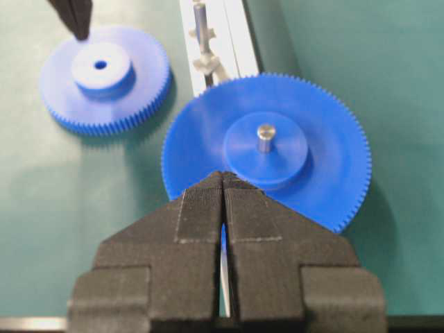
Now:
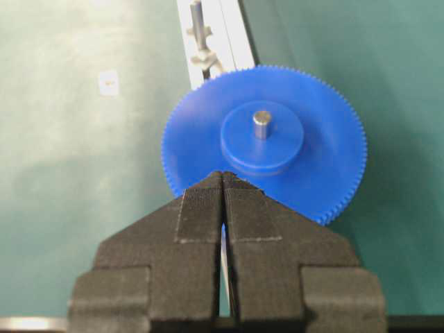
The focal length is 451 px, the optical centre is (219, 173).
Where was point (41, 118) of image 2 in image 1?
[39, 119]
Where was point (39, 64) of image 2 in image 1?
[36, 61]
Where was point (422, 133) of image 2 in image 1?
[427, 146]
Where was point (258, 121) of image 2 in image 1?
[262, 135]
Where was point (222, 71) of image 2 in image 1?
[225, 78]
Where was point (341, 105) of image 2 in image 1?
[346, 119]
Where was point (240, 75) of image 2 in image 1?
[244, 82]
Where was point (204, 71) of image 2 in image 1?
[206, 77]
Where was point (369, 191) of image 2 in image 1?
[371, 205]
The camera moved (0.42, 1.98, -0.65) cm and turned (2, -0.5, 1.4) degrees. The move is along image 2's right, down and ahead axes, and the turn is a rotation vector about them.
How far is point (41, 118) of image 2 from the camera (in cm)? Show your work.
In image 1: (39, 119)
Lens distortion: small
With the camera's turn undone = (39, 119) rotated by (-2, 0.5, -1.4) degrees = (43, 139)
Shift in y = 139 - 118 = 21 px
Pixels from centre = 139 - 173 = -34 px
Depth = (focal length · move down - pixels from centre · move ahead) / shift = (451 · 1.98 - (-34) · (-0.65)) / 21 = (892.98 - 22.1) / 21 = 870.88 / 21 = 41.5 cm
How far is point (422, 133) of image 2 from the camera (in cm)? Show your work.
In image 1: (427, 146)
Lens distortion: small
With the camera's turn undone = (427, 146) rotated by (-2, 0.5, -1.4) degrees = (431, 157)
Shift in y = 157 - 133 = 24 px
Pixels from centre = 157 - 173 = -16 px
Depth = (focal length · move down - pixels from centre · move ahead) / shift = (451 · 1.98 - (-16) · (-0.65)) / 24 = (892.98 - 10.4) / 24 = 882.58 / 24 = 36.8 cm
